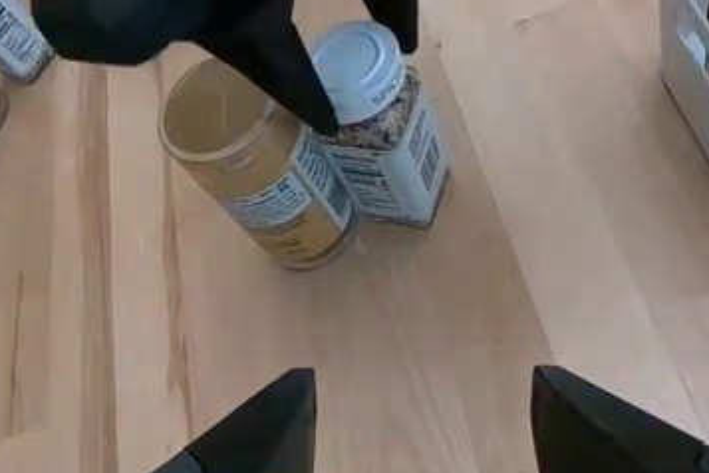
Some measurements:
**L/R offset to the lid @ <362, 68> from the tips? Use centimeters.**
1.1 to the left

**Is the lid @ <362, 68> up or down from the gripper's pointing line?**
up

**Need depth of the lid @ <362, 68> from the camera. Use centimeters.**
26.0

